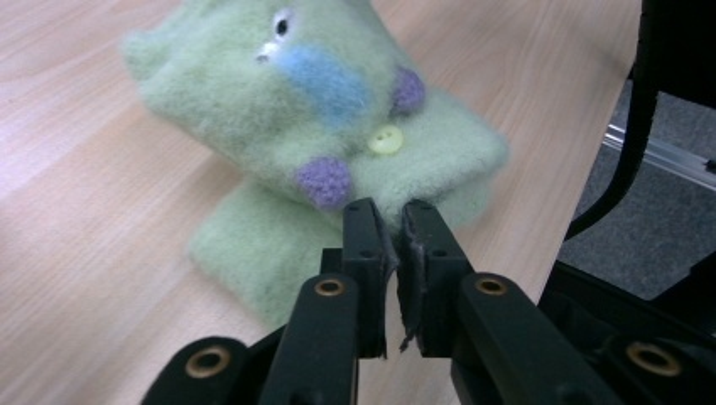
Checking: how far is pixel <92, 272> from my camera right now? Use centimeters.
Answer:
12.9 cm
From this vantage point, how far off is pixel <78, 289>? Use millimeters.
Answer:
126 mm
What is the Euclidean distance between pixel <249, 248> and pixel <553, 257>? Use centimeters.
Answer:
11.5 cm
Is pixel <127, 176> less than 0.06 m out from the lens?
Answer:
nope
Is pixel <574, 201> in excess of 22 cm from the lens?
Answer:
nope
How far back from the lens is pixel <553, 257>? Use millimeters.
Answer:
141 mm
